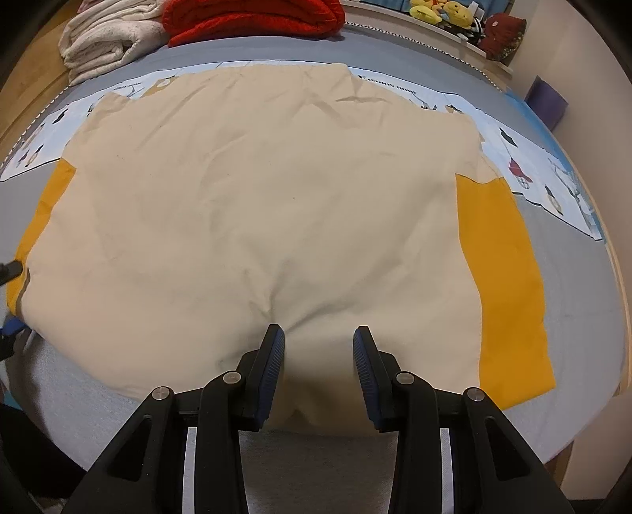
Say the depth of the spot at x=383, y=384.
3.0 in.
Need depth of the spot at x=185, y=429 from the camera.
2.5 in.
Is the spot at x=352, y=86 at a shallower depth than the spot at x=130, y=300? Reply YES or NO.
NO.
